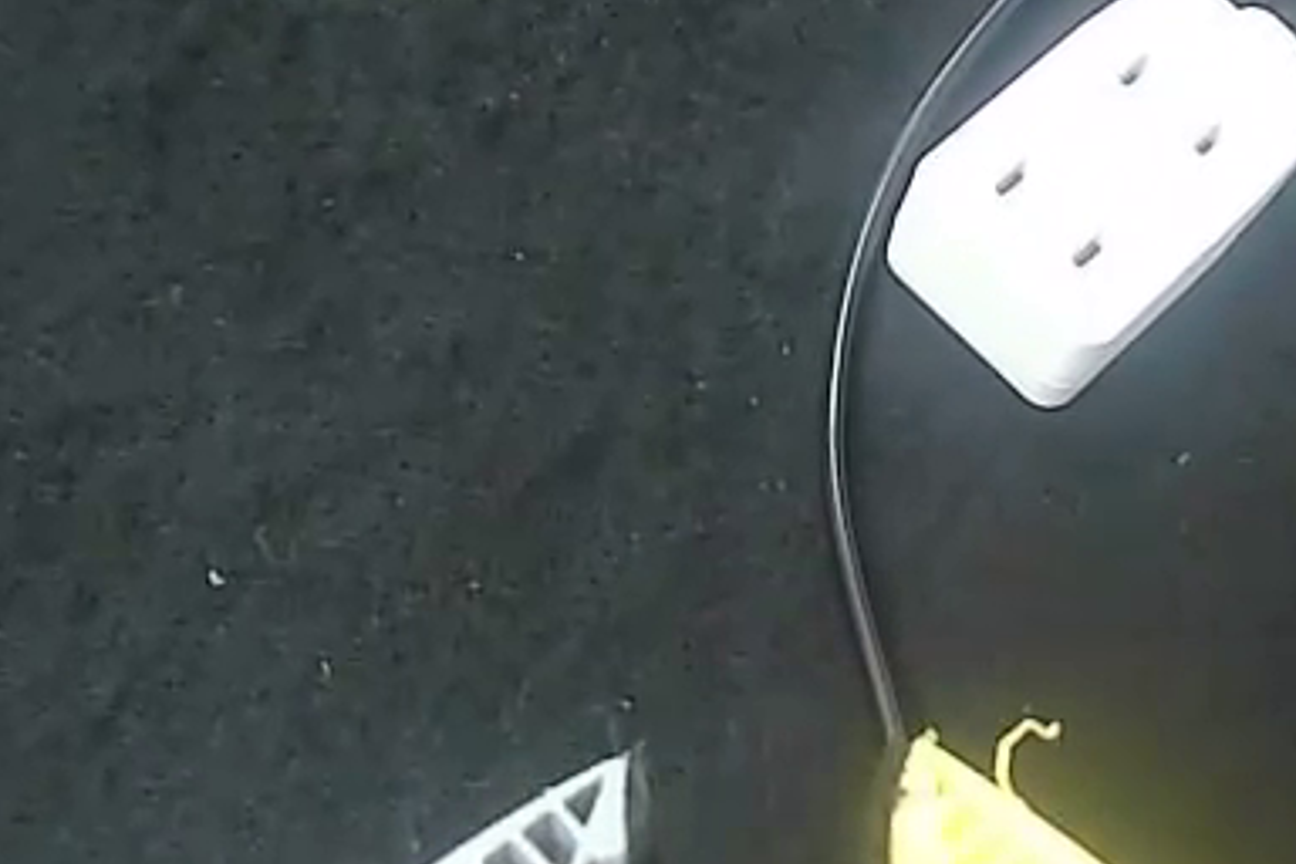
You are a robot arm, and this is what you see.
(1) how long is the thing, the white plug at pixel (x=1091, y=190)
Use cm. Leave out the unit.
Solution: 5
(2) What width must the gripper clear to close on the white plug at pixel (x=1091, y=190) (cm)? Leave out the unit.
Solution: 3
